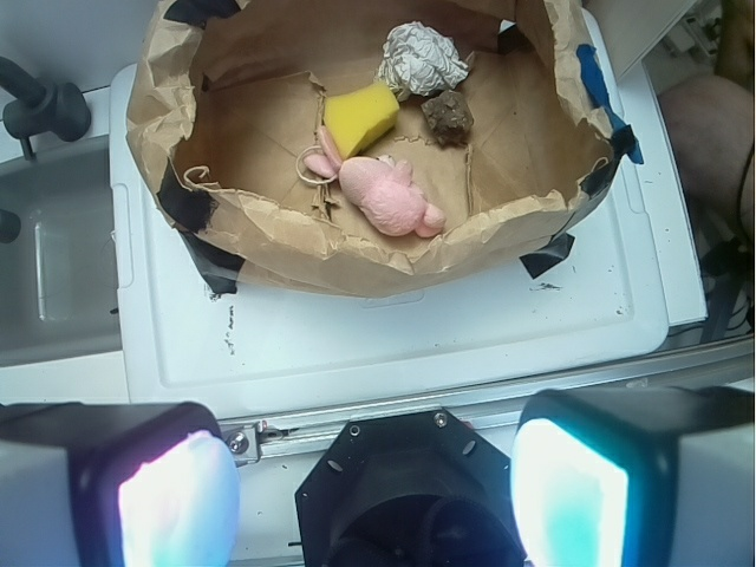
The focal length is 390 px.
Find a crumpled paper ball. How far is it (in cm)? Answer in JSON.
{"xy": [424, 60], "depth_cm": 25.7}
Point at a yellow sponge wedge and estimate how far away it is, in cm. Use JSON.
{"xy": [360, 116], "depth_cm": 26.8}
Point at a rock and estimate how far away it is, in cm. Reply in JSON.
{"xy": [448, 116], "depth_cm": 26.7}
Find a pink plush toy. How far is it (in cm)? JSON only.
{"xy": [390, 195], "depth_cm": 24.9}
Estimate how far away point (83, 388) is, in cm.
31.4
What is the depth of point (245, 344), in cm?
29.0
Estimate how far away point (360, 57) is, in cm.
30.2
